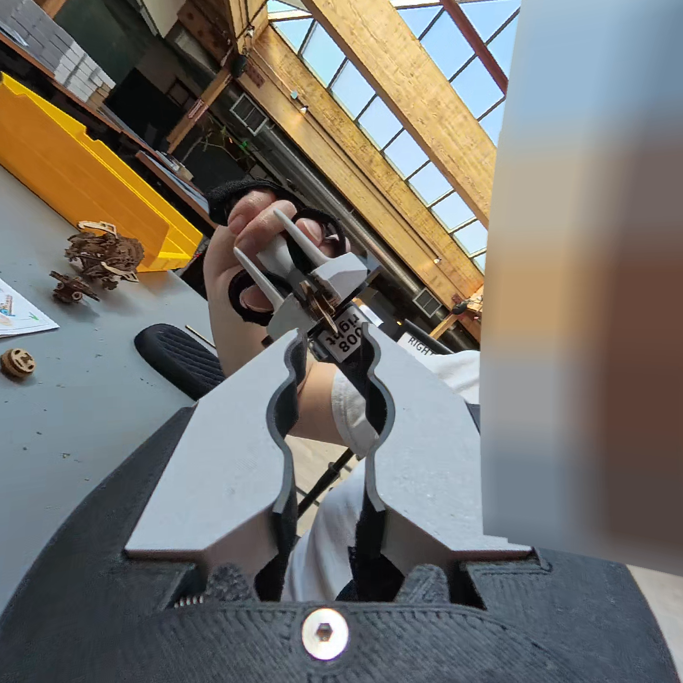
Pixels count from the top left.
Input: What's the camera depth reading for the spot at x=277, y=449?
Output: ~81 millimeters.
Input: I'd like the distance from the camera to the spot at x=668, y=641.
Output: ~184 millimeters.
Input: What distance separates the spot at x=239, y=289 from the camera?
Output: ~260 millimeters.
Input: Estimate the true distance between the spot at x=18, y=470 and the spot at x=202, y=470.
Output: ~209 millimeters.
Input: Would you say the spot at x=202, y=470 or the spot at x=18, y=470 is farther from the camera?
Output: The spot at x=18, y=470.
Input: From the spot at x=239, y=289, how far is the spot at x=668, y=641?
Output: ~302 millimeters.
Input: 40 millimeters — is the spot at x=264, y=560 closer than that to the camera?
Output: No.
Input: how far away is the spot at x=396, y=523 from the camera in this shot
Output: ~67 millimeters.
